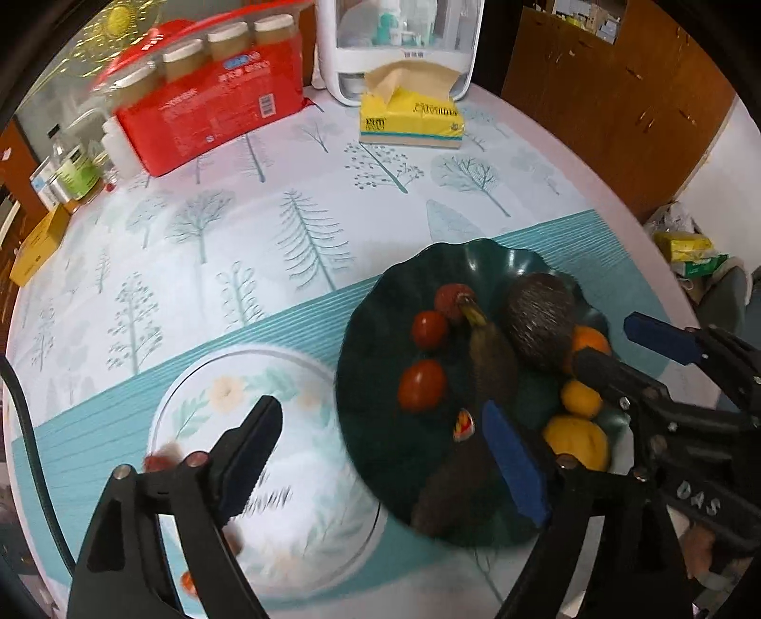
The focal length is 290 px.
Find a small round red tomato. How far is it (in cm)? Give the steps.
Position in the image: (424, 381)
Opposite edges: (397, 396), (445, 376)
Apparent size = √((445 - 397)² + (396 - 376)²) = 52 px
Real size ≈ 3.3 cm
Distance = focal length · real size / apparent size = 290 · 3.3 / 52 = 18.4 cm
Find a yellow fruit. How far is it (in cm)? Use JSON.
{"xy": [580, 398], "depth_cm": 17.5}
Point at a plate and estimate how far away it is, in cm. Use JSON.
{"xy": [310, 523], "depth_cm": 16.4}
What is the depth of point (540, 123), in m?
1.378
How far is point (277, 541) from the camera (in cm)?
15.6
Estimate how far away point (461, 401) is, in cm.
19.6
